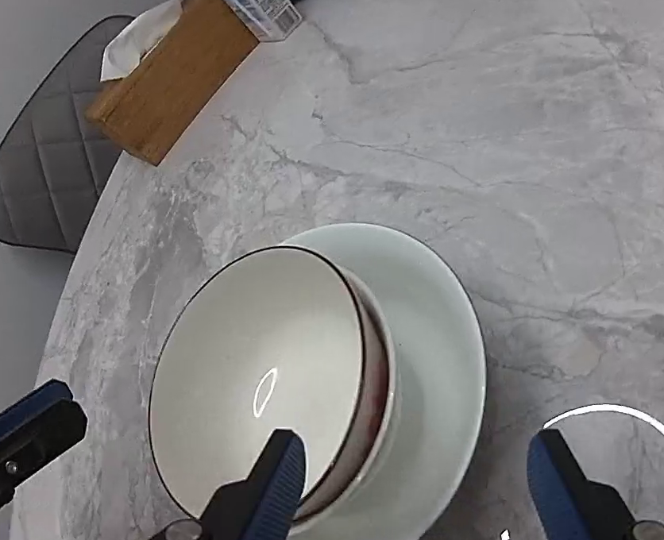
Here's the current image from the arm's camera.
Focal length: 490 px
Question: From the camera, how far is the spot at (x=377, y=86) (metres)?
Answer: ~0.372 metres

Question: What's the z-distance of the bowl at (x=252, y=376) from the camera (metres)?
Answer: ~0.213 metres

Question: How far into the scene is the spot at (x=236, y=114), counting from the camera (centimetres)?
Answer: ~48.3 centimetres

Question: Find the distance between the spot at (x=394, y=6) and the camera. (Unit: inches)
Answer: ~17.0 inches

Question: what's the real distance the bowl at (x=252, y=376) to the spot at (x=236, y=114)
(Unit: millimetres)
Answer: ~347 millimetres

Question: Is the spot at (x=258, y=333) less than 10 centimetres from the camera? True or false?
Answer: False

